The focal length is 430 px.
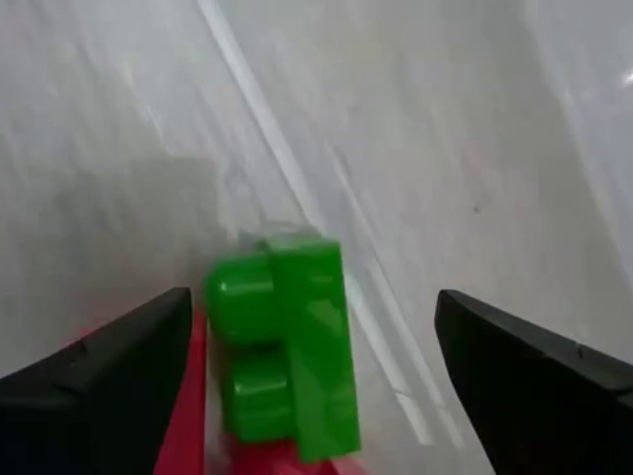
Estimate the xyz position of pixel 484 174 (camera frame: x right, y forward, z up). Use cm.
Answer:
(6.5, 17.1, 2.4)

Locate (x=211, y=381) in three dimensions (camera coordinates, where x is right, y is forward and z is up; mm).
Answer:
(-35, 139, -48)

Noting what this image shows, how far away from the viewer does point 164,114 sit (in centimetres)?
13.3

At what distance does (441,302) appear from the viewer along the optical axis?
0.375 ft

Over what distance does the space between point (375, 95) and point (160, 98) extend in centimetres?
7.5

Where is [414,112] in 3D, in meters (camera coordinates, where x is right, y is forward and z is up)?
(0.036, 0.160, 0.046)

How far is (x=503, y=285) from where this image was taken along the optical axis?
0.177 metres

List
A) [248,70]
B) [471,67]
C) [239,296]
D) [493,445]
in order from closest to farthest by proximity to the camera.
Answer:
[493,445], [239,296], [248,70], [471,67]

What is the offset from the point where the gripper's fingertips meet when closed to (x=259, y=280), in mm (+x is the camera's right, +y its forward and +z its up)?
(-16, 8, 7)

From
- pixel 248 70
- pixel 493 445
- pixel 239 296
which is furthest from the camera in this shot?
pixel 248 70

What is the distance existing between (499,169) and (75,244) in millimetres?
156

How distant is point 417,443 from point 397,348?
1.57 inches

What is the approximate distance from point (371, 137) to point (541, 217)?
0.265 feet

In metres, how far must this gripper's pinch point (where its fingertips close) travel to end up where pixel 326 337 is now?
0.014

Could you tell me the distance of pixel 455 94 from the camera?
0.165 meters

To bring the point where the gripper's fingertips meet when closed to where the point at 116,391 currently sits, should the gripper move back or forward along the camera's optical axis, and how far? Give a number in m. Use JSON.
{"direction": "back", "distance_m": 0.047}

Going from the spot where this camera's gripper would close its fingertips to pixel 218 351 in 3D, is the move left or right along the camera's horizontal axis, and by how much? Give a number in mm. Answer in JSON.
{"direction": "left", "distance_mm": 31}

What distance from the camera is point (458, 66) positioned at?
0.165 metres

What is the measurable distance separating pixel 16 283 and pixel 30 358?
0.024 m

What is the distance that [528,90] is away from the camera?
0.175m

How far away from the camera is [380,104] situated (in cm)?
15.6

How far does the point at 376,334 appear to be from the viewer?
0.530 ft

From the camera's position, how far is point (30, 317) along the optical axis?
0.124 m

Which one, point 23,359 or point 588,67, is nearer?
point 23,359

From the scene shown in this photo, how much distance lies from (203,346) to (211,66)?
0.090 m

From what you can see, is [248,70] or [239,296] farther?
[248,70]

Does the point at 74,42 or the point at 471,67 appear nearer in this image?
the point at 74,42
